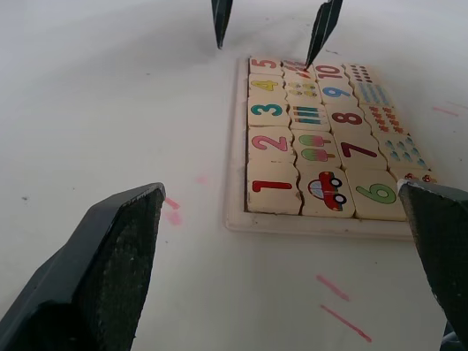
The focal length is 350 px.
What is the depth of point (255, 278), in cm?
14.8
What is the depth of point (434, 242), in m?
0.082
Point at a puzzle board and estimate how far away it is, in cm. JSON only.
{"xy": [323, 148], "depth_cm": 21.4}
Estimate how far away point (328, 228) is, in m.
0.169
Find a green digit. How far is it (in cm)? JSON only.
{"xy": [376, 188], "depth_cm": 19.1}
